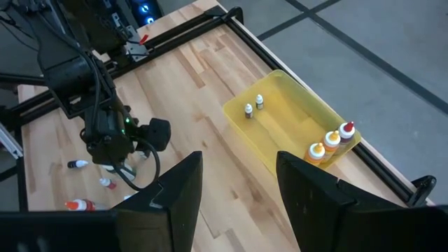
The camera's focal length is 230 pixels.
tool tip to the small bottle at pixel (x=332, y=139) along axis (centimetres):
29.3
fingertip-to-small bottle at pixel (x=332, y=139) lateral offset (centimetres):
19.3 right
